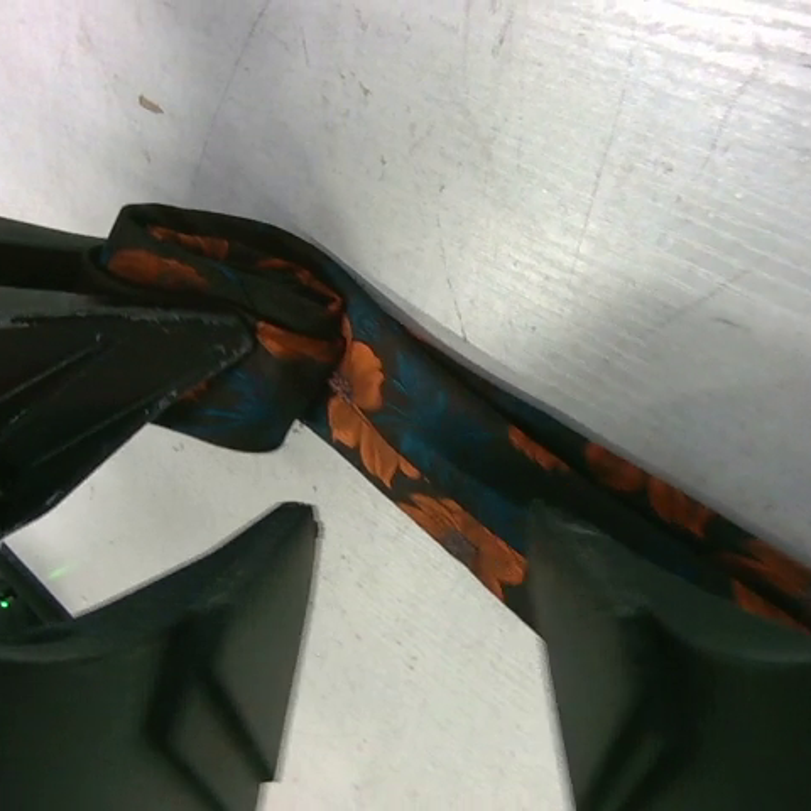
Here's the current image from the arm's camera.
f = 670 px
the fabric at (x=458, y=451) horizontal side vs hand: right
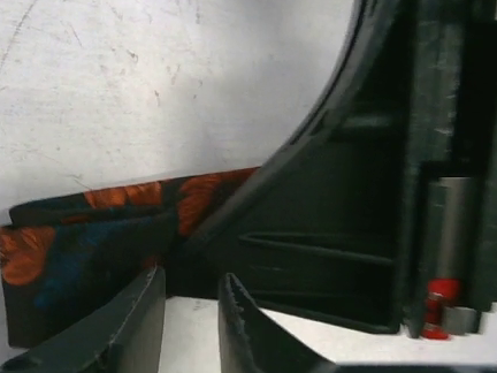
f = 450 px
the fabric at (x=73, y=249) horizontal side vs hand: left
